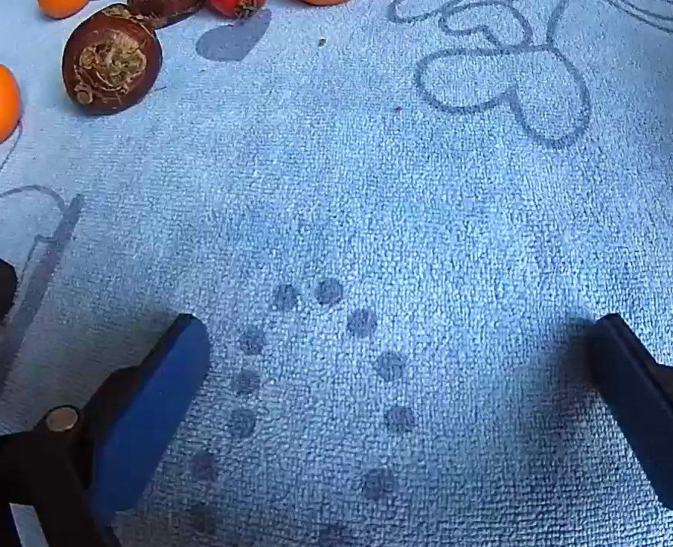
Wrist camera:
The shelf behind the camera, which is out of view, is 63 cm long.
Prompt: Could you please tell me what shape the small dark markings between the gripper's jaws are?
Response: Round dots

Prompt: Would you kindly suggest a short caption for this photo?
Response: Gripper above a patterned cloth

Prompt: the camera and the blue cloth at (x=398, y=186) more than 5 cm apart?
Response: yes

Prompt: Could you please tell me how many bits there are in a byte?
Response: Eight bits

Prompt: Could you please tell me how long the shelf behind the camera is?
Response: 63 cm

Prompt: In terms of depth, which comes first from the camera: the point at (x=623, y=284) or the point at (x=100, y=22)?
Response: the point at (x=623, y=284)

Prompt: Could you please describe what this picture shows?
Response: A robot gripper's two dark jaws reach over a light blue textured cloth, with a round brown object and some orange and red items near the upper left.

